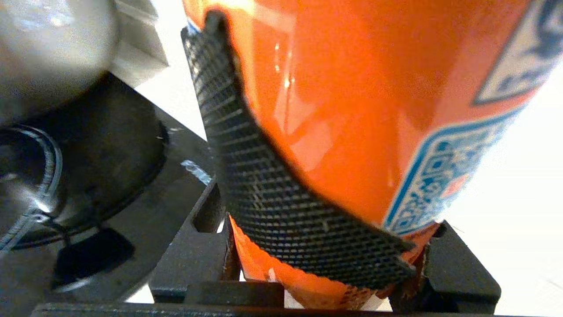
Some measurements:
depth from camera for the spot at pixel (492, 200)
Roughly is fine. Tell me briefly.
Roughly 16 centimetres from the viewpoint.
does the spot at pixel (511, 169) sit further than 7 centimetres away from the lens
Yes.
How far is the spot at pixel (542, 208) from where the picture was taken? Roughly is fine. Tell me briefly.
Somewhere near 16 centimetres.
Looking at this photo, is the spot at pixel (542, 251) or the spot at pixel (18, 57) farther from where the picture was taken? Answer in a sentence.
That would be the spot at pixel (18, 57).
